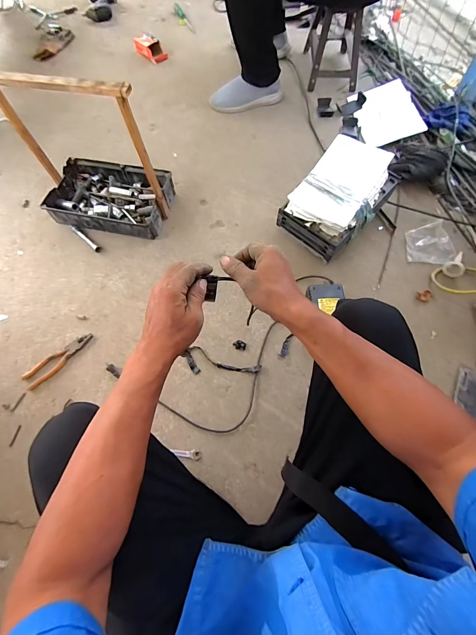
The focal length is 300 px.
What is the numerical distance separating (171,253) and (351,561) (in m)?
0.772

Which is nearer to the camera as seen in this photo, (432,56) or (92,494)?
(92,494)

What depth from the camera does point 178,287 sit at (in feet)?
1.149

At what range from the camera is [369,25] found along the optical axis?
1151 millimetres

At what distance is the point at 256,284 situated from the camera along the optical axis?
0.379 meters

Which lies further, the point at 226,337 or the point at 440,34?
the point at 440,34

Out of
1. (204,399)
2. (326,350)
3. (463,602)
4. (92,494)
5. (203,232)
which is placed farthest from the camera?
(203,232)

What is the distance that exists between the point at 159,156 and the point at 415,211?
0.818 m

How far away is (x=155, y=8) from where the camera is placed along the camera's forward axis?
1.301 meters

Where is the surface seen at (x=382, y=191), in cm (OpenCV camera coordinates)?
(38.0, -33.3, 78.9)

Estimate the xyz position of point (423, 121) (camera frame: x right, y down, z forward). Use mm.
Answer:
(567, -601, 917)

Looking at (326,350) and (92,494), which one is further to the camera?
(326,350)

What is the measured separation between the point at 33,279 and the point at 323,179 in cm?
84.5

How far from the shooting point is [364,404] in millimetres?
349

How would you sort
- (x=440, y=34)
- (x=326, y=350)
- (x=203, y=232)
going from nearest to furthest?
(x=326, y=350), (x=203, y=232), (x=440, y=34)

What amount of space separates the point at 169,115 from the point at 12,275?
75.6cm

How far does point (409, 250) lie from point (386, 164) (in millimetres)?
238

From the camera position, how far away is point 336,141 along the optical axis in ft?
2.688

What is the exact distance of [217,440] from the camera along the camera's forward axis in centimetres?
67.4

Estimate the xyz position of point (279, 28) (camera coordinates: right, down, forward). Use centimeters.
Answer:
(14.7, -104.0, 106.4)

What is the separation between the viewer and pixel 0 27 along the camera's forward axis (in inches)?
49.08

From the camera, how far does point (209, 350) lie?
75.5 cm

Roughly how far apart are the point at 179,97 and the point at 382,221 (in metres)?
0.861
